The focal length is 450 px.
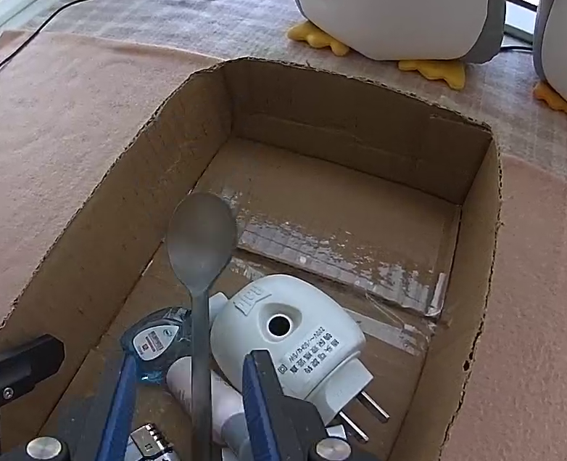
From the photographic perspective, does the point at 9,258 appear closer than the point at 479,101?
Yes

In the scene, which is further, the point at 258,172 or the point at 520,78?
the point at 520,78

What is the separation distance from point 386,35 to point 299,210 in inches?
6.68

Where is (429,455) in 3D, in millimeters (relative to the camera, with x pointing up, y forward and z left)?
(-73, 132, -53)

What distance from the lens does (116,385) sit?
0.094m

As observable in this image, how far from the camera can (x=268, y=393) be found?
0.098m

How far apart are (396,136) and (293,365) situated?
0.472 ft

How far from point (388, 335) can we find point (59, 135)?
273 millimetres

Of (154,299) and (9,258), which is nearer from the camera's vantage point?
(154,299)

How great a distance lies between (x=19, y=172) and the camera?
289 mm

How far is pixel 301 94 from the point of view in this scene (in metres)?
0.246

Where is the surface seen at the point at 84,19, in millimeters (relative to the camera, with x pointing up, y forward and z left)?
(238, 421, 208)

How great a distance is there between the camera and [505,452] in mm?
179

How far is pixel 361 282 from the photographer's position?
226mm

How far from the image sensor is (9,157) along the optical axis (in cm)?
29.9

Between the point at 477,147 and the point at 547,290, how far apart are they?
9.1 cm

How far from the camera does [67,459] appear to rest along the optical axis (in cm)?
6.6

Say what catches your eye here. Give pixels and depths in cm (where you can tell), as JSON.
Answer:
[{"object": "box", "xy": [485, 267], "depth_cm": 16.9}, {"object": "spoon", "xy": [202, 294]}]
